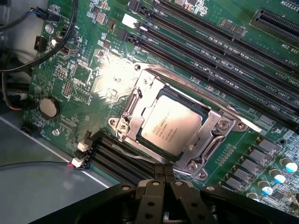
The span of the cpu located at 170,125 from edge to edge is 3.9 centimetres.
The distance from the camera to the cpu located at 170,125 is 14.8 centimetres.
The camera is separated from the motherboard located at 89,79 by 16.5 centimetres.
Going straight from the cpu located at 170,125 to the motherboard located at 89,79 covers 8.3 centimetres.
